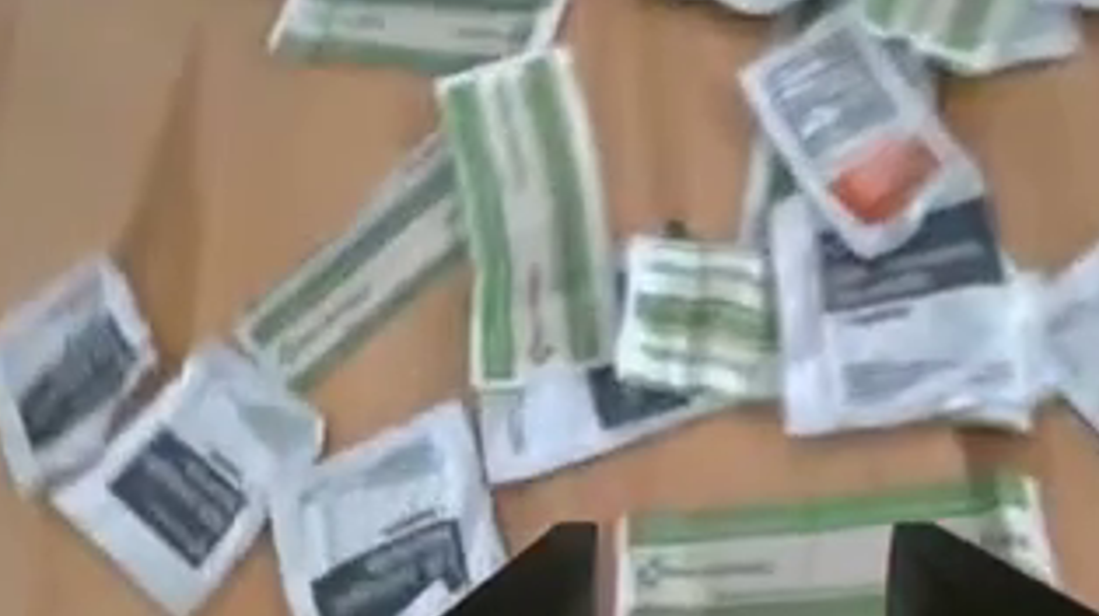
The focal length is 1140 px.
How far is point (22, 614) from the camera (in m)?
0.270
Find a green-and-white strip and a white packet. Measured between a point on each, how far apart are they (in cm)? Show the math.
Green-and-white strip: at (516, 120), depth ≈ 27.6 cm
White packet: at (64, 355), depth ≈ 29.8 cm
Difference across the image ≈ 13.5 cm
Depth difference = 29.8 - 27.6 = 2.2 cm
Distance = sqrt(difference across the image^2 + depth difference^2) = sqrt(13.5^2 + 2.2^2) = 13.7 cm
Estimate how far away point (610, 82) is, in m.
0.278
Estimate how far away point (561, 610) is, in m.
0.085
